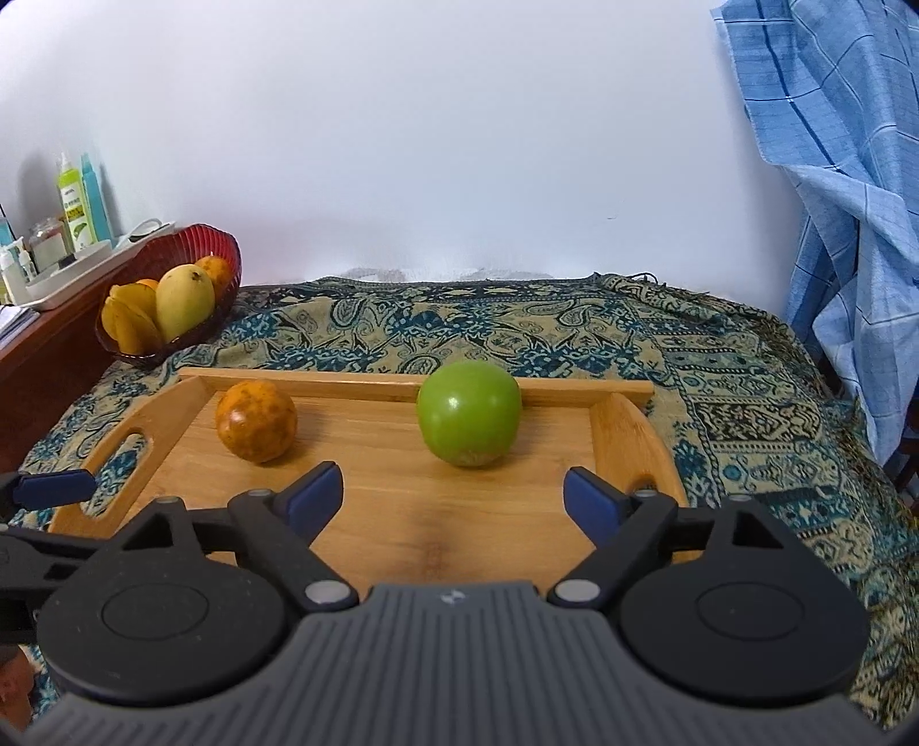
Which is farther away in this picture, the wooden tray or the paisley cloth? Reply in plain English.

That's the paisley cloth.

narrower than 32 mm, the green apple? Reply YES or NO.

NO.

